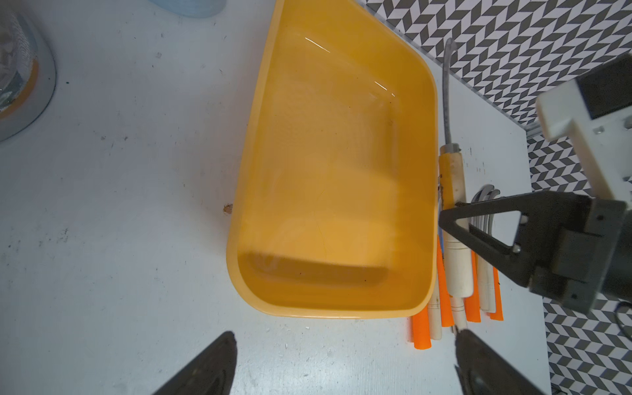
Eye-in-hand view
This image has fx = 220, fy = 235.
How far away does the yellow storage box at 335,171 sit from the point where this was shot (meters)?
0.32m

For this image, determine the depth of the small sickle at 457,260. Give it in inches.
8in

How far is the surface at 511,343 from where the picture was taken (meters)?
0.46m

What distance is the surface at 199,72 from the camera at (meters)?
0.25m

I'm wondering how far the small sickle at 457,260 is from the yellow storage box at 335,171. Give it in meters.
0.18m

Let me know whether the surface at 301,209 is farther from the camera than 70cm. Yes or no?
No

